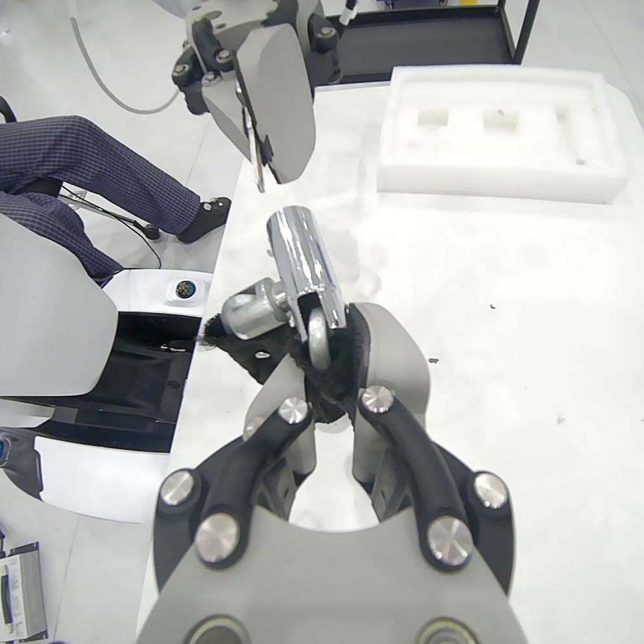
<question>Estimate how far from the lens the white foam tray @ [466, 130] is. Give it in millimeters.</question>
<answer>393 mm</answer>
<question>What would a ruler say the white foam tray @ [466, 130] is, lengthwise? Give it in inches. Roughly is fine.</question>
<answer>12 in</answer>
